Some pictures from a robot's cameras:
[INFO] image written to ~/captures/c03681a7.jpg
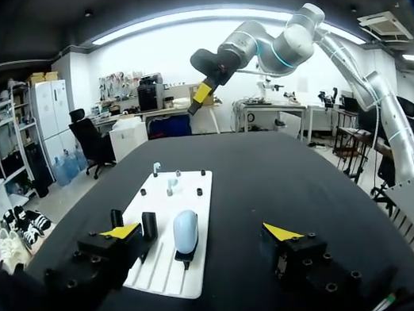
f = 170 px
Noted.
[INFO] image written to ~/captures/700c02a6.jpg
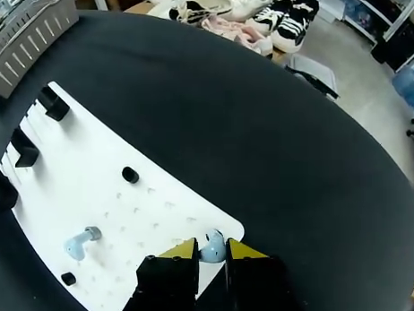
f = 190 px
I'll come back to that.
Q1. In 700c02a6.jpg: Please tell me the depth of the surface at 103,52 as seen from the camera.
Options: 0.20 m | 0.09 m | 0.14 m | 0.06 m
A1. 0.20 m

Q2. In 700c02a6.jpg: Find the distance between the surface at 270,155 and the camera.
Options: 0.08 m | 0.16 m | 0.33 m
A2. 0.16 m

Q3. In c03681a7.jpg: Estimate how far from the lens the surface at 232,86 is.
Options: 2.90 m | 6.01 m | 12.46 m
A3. 2.90 m

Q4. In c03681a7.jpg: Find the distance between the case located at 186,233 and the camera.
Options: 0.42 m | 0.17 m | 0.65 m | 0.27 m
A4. 0.17 m

